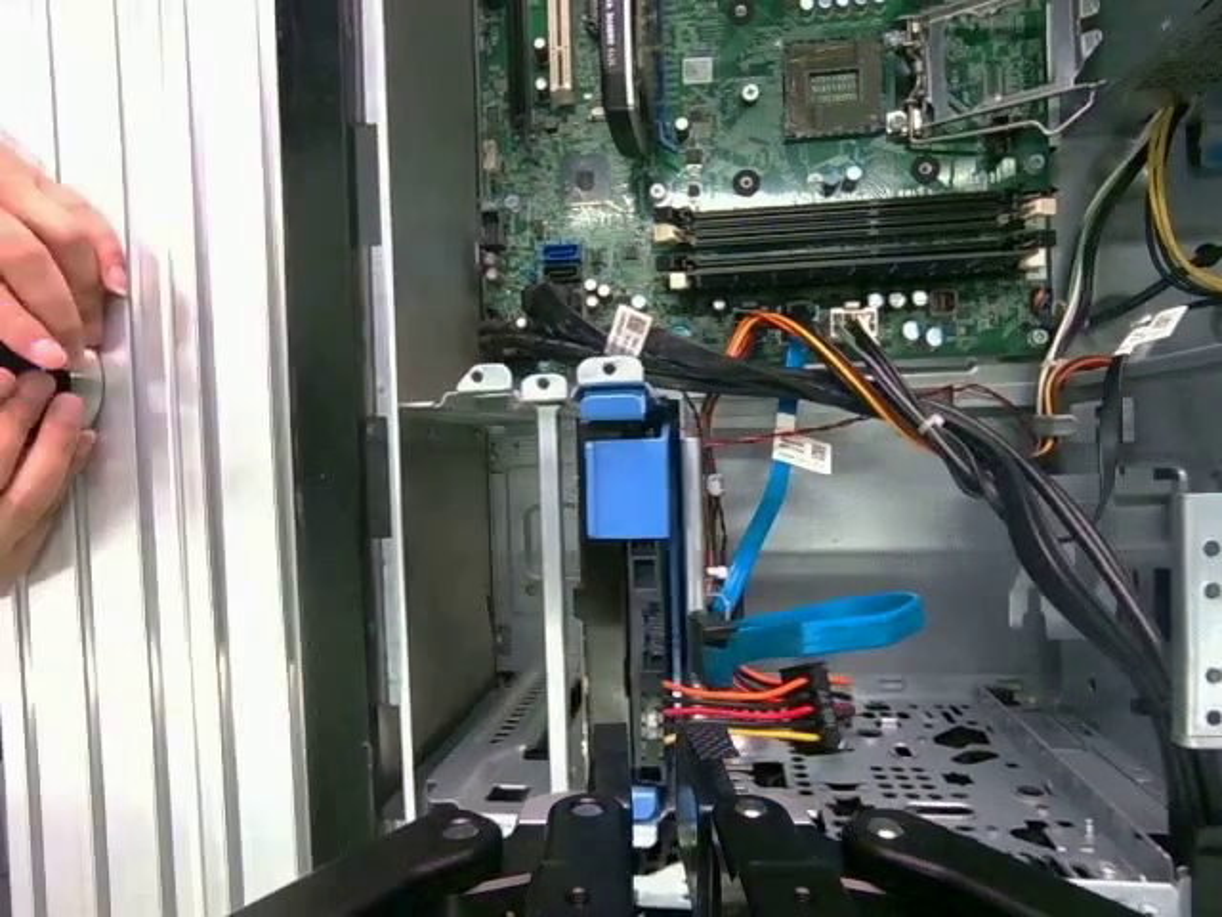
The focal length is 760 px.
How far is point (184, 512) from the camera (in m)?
0.397
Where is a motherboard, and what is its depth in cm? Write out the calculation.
Pixel: (697, 163)
Edges: (482, 179), (1051, 179)
Size in pixels = 1051 − 482 = 569 px
Actual size ≈ 24.6 cm
Depth = focal length × actual size / size in pixels = 760 × 24.6 / 569 = 32.9 cm
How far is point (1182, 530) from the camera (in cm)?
17.8
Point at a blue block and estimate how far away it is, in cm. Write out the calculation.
Pixel: (625, 469)
Edges: (626, 439), (630, 539)
Size in pixels = √((630 − 626)² + (539 − 439)²) = 100 px
Actual size ≈ 2.6 cm
Depth = focal length × actual size / size in pixels = 760 × 2.6 / 100 = 19.8 cm
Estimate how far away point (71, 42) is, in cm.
40.0
